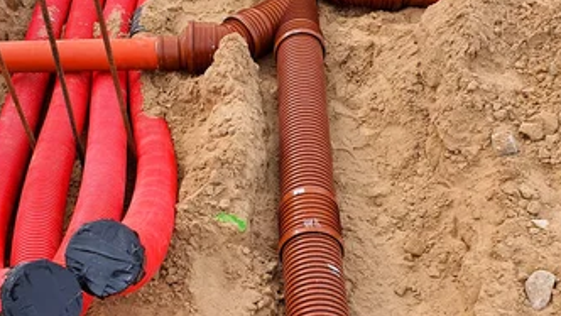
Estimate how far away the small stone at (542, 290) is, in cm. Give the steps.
Edges: (540, 270), (540, 310)
Real span: about 16.2 cm
Span in the image = 310 - 270 = 40 px
Focal length: about 730 px
Depth = focal length * real span / span in the image = 730 * 16.2 / 40 = 295.6 cm
